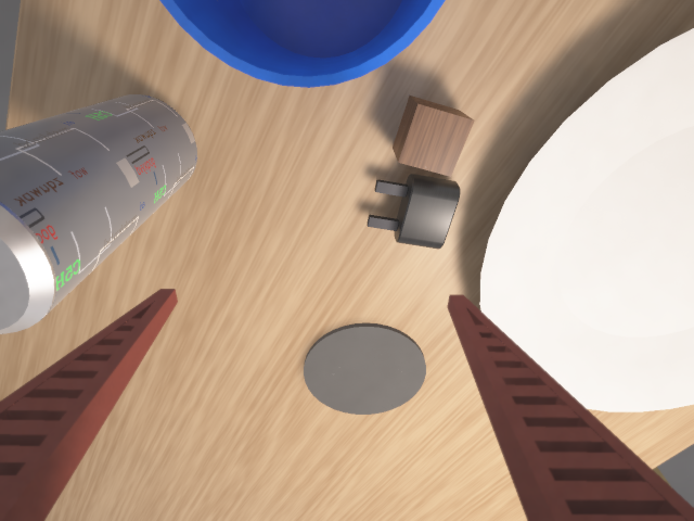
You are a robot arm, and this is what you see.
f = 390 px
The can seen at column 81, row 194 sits 12.5 cm from the camera.
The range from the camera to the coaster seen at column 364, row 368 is 30.4 cm.
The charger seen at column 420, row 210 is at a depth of 21.9 cm.
